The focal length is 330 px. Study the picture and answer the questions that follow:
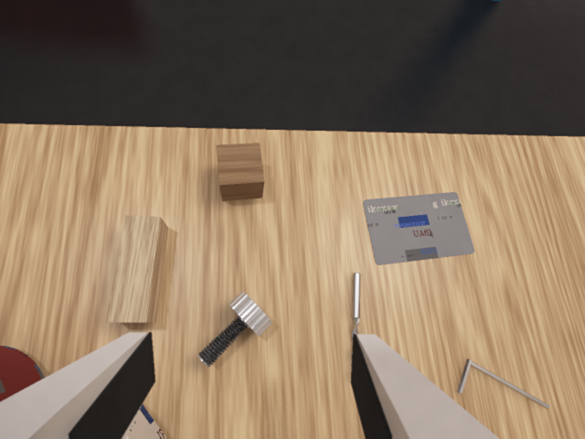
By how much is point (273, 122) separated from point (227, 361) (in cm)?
87.9

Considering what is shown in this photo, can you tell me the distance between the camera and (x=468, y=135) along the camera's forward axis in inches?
12.01

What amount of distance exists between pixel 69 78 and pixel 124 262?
102.1 centimetres

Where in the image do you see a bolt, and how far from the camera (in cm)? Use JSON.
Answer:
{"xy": [247, 317], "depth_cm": 20.3}

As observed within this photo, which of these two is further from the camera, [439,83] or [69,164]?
[439,83]

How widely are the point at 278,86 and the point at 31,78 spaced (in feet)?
2.31

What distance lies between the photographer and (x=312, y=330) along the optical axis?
23.3 centimetres

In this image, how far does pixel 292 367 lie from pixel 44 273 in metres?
0.18

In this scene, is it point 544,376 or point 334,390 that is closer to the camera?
point 334,390

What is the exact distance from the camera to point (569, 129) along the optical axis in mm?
1166

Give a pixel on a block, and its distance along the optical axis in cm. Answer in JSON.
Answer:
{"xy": [138, 271], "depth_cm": 20.6}

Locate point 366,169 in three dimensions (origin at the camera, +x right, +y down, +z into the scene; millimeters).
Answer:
(63, -42, 279)

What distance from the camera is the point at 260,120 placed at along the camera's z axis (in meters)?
1.00

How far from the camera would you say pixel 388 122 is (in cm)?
106.6

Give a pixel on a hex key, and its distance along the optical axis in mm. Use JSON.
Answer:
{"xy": [498, 380], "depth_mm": 238}

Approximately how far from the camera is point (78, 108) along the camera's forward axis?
932 mm

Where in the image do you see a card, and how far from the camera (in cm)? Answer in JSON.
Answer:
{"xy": [417, 228], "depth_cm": 26.8}

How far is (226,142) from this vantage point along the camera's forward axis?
26.9 cm

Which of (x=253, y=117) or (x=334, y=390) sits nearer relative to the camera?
(x=334, y=390)

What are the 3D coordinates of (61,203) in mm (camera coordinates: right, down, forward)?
(-164, -11, 236)

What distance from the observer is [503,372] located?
243 millimetres
